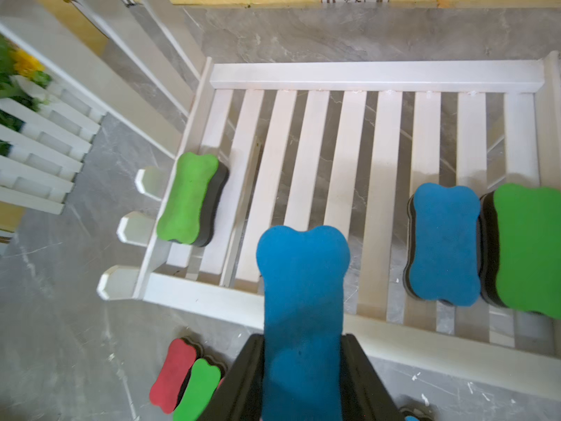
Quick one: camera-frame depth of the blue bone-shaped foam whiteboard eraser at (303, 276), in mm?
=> Roughly 93 mm.
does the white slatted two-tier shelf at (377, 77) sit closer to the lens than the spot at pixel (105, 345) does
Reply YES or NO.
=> YES.
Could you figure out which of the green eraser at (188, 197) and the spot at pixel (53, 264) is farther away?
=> The spot at pixel (53, 264).
